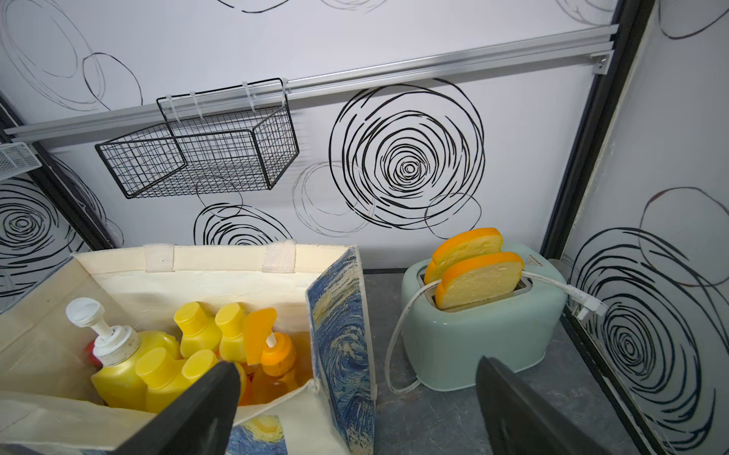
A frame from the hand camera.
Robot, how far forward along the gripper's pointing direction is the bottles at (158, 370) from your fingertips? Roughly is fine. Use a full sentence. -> In the pointing direction, the distance still to close between the jaws and the bottles at (158, 370) is 10 cm.
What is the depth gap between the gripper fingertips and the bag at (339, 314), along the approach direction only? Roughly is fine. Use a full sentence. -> Ignoring sideways offset, the bag at (339, 314) is ahead of the fingertips along the tool axis by 14 cm.
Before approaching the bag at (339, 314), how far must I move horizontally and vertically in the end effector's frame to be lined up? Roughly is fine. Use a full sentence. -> To line the gripper up with the bag at (339, 314) in its own frame, it should move 2 cm to the left and 11 cm down.
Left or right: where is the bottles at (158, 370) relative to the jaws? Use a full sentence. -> To center on the bottles at (158, 370), the arm must translate left.
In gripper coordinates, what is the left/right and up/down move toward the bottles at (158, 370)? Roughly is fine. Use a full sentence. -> The in-plane displacement from the gripper axis to the bottles at (158, 370) amounts to 19 cm to the left and 14 cm down.
